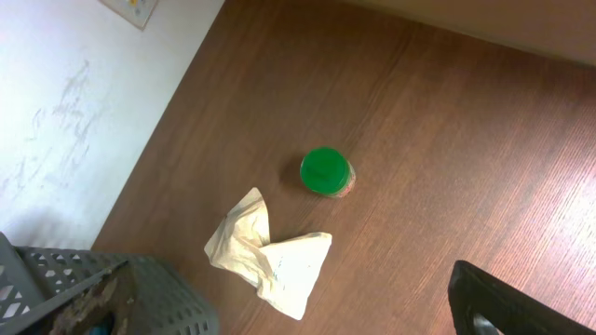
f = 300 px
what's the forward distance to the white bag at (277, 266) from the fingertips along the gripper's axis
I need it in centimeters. 27.9
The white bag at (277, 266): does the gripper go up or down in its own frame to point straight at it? down
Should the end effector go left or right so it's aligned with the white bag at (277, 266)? left
